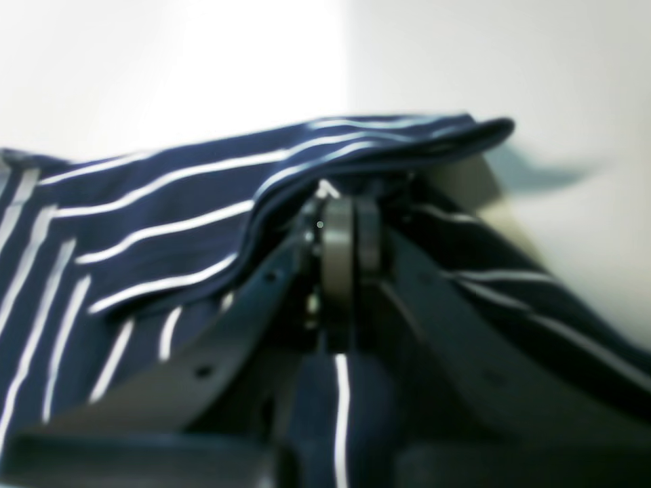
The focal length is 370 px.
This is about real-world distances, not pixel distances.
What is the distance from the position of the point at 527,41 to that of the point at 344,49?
0.098 m

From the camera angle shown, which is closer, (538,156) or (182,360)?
(182,360)

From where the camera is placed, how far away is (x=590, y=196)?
5.79 inches

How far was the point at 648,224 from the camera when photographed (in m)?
0.137

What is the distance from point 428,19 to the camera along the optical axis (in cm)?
20.8

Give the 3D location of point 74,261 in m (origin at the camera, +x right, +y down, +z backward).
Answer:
(-0.128, 0.009, -0.197)

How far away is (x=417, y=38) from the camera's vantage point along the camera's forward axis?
0.205 m

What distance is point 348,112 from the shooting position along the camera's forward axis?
197 millimetres

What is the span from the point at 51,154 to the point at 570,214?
296 millimetres

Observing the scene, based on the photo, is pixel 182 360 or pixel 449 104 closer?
pixel 182 360

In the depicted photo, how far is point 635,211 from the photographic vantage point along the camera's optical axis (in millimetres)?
140

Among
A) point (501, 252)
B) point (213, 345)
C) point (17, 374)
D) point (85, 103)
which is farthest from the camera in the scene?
point (85, 103)

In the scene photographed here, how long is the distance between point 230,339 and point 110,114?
239 millimetres

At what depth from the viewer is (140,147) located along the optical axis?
0.747 ft

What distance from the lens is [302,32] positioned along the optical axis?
23.0cm

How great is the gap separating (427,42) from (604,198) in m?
0.123

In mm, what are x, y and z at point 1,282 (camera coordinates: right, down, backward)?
(-177, 21, -212)

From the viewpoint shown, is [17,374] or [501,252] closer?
[501,252]

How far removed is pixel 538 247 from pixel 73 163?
0.259 metres

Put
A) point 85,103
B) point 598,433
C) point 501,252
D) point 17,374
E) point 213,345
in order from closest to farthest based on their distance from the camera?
1. point 598,433
2. point 213,345
3. point 501,252
4. point 17,374
5. point 85,103

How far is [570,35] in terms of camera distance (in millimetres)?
180

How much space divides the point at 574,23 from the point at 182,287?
0.759 feet

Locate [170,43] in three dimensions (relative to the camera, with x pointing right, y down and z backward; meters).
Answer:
(-0.106, -0.138, -0.261)
